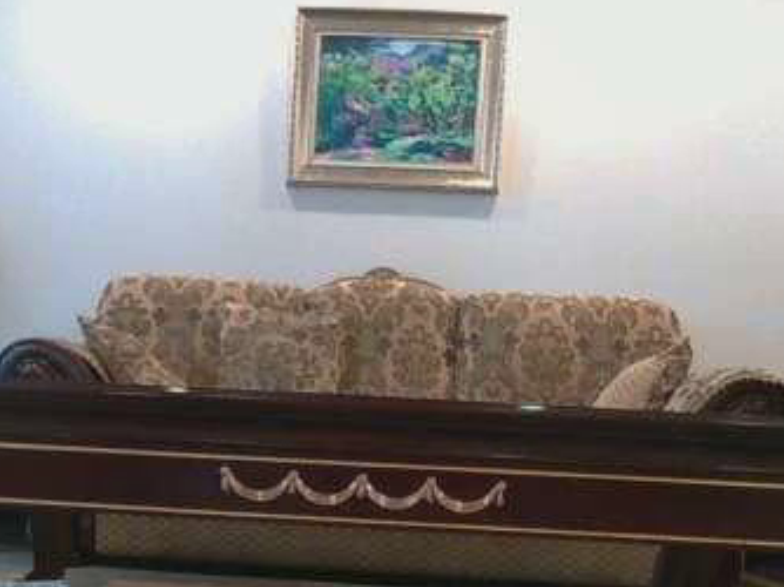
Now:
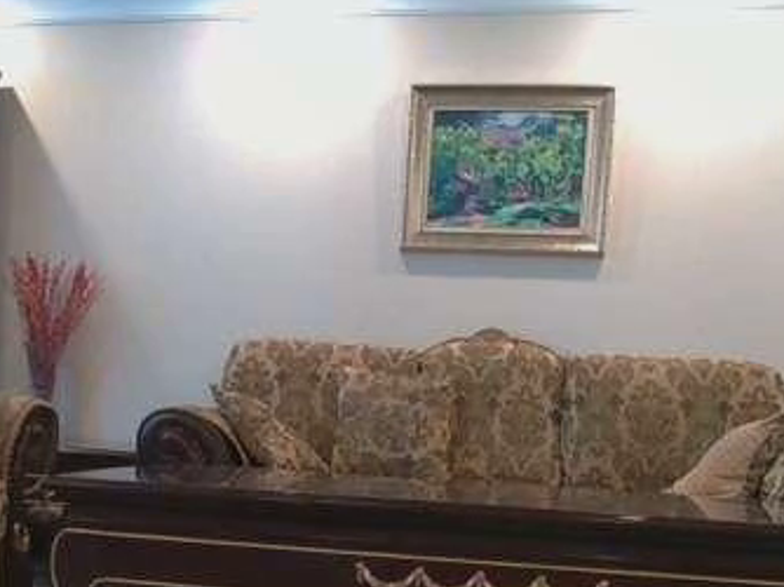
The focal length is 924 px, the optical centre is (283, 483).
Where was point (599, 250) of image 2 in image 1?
[493, 186]
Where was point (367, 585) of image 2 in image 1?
[233, 494]
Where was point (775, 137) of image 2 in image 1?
[668, 72]
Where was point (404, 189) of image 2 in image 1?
[291, 118]
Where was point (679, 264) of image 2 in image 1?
[573, 202]
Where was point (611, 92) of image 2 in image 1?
[504, 21]
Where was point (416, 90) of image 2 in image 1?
[302, 13]
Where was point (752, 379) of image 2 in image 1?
[647, 317]
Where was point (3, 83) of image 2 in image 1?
out of view
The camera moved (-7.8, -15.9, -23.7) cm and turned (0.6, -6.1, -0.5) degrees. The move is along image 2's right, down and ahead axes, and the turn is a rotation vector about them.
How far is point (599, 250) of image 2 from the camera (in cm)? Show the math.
In image 1: (493, 186)
Lens distortion: small
Corrected for the turn = (493, 186) rotated by (-0.6, 6.1, 0.5) degrees = (601, 190)
Disparity in y = 190 − 250 = -60 px
Pixels from centre = 190 − 483 = -293 px
Depth = (focal length × move down − pixels from centre × move ahead) ÷ disparity = (924 × (-15.9) − (-293) × (-23.7)) ÷ (-60) = (-14691.6 − 6944.1) ÷ (-60) = -21635.7 ÷ (-60) = 360.6 cm
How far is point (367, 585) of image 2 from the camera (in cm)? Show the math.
In image 1: (233, 494)
Lens distortion: small
Corrected for the turn = (233, 494) rotated by (-0.6, 6.1, 0.5) degrees = (331, 504)
Disparity in y = 504 − 585 = -81 px
Pixels from centre = 504 − 483 = 21 px
Depth = (focal length × move down − pixels from centre × move ahead) ÷ disparity = (924 × (-15.9) − 21 × (-23.7)) ÷ (-81) = (-14691.6 − (-497.7)) ÷ (-81) = -14193.9 ÷ (-81) = 175.2 cm
